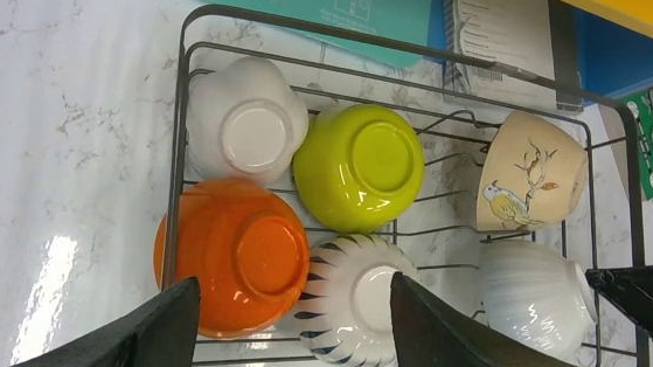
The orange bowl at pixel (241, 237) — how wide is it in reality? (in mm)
83

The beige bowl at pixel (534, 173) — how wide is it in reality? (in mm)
82

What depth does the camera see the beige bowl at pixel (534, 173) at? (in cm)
36.5

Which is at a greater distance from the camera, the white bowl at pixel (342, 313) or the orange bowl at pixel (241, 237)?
white bowl

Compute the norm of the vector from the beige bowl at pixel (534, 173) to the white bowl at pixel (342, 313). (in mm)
194

